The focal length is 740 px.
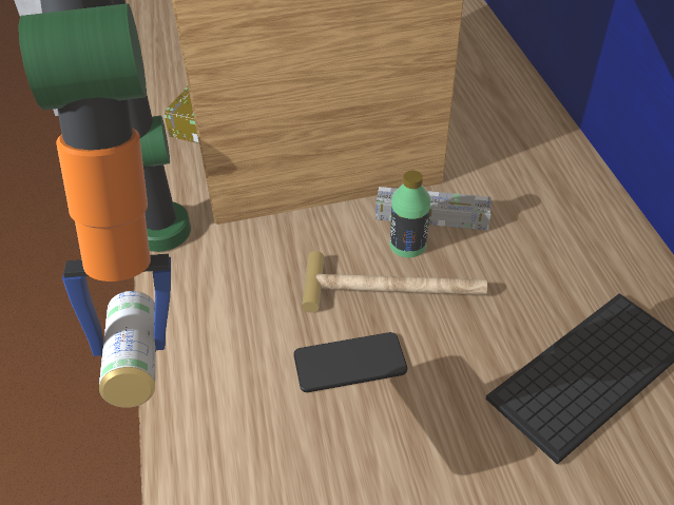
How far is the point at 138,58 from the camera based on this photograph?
61.1cm

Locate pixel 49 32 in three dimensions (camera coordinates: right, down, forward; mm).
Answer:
(-221, -169, 565)

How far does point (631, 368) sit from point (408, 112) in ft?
1.752

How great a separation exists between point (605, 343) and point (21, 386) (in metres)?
1.546

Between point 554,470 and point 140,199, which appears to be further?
point 554,470

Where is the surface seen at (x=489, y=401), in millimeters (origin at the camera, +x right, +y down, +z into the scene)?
(216, 210, 1040)

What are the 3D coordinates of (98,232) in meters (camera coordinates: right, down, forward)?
(-0.213, -0.018, 0.659)

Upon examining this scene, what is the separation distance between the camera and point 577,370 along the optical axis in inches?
41.72

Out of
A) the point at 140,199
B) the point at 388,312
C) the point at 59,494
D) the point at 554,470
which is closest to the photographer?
the point at 140,199

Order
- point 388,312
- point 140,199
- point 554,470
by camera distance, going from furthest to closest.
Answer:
point 388,312, point 554,470, point 140,199

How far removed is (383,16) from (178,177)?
1.712ft

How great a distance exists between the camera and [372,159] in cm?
129.0

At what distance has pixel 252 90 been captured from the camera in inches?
44.52

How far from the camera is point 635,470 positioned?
3.181ft

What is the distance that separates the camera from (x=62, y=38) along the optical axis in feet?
1.852

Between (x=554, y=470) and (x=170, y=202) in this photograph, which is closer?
(x=554, y=470)

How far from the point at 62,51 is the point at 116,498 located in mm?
1436

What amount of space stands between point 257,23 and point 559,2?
72.3 cm

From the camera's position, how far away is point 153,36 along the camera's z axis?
1762mm

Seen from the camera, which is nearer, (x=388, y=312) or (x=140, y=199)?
(x=140, y=199)

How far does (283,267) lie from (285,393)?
9.80 inches

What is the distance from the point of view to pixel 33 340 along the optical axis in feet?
6.843

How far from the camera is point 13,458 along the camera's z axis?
1.832m
